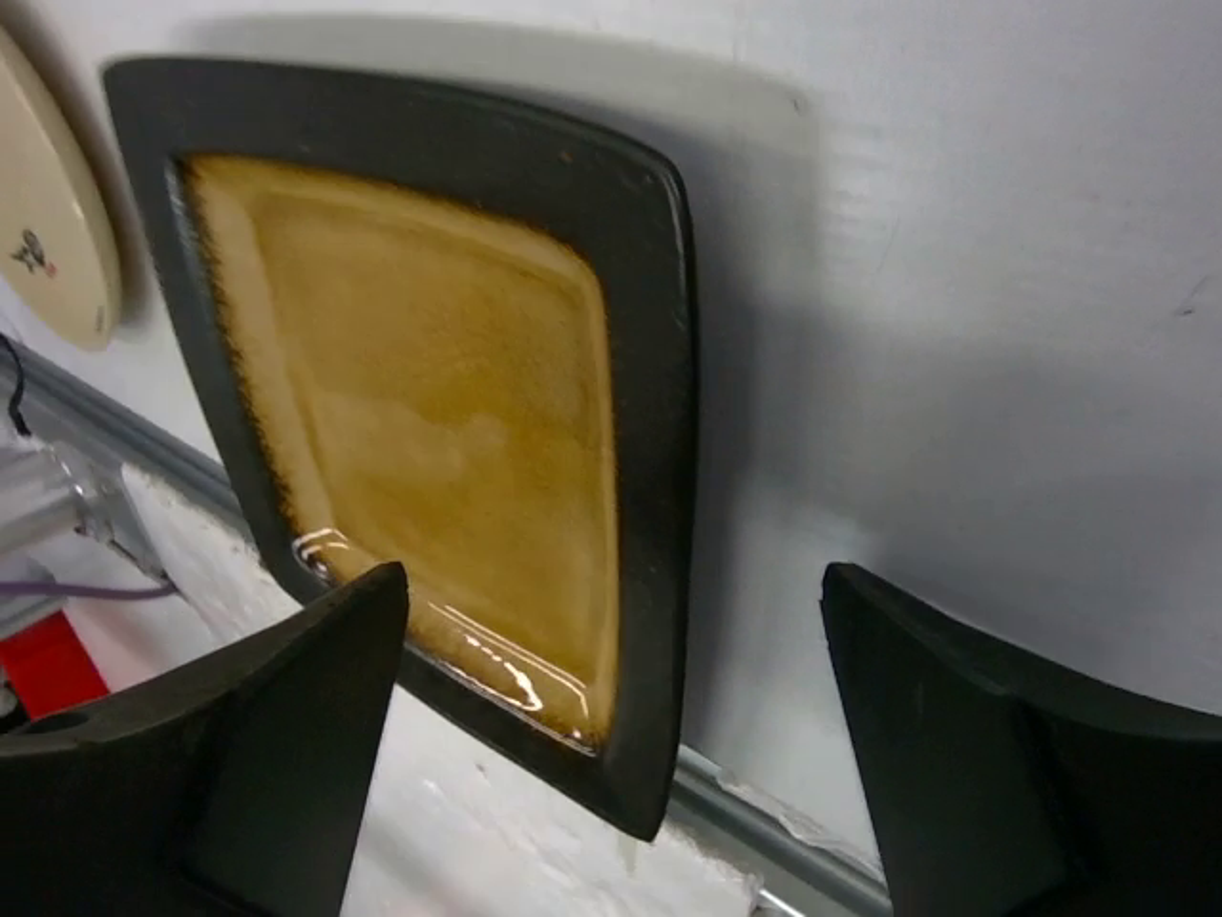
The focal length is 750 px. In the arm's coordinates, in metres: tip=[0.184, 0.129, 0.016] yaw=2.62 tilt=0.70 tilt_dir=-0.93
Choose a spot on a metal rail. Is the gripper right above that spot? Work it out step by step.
Metal rail: pixel (802, 841)
Spot straight below the gripper: (649, 547)
Error right in the picture ≈ 0.039 m
Error up in the picture ≈ -0.103 m
Picture right, in the arm's axes = (cos(yaw), sin(yaw)) = (cos(2.62), sin(2.62)) = (-0.867, 0.498)
Picture up, in the arm's axes = (-sin(yaw), cos(yaw)) = (-0.498, -0.867)
Move = error right × picture right + error up × picture up = 0.039 × (-0.867, 0.498) + (-0.103) × (-0.498, -0.867) = (0.017, 0.109) m
Goal = tip + move = (0.184, 0.129) + (0.017, 0.109) = (0.201, 0.238) m
Length of the move = √(0.017² + 0.109²) = 0.110 m
Lined up (within 0.02 m)? 0.110 ≥ 0.02, so no
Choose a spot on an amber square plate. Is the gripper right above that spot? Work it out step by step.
Amber square plate: pixel (421, 402)
Spot straight below the gripper: (649, 547)
Error right in the picture ≈ -0.087 m
Error up in the picture ≈ 0.001 m
Picture right, in the arm's axes = (cos(yaw), sin(yaw)) = (cos(2.62), sin(2.62)) = (-0.867, 0.498)
Picture up, in the arm's axes = (-sin(yaw), cos(yaw)) = (-0.498, -0.867)
Move = error right × picture right + error up × picture up = -0.087 × (-0.867, 0.498) + 0.001 × (-0.498, -0.867) = (0.075, -0.044) m
Goal = tip + move = (0.184, 0.129) + (0.075, -0.044) = (0.259, 0.085) m
Length of the move = √(0.075² + (-0.044)²) = 0.087 m
Lined up (within 0.02 m)? 0.087 ≥ 0.02, so no
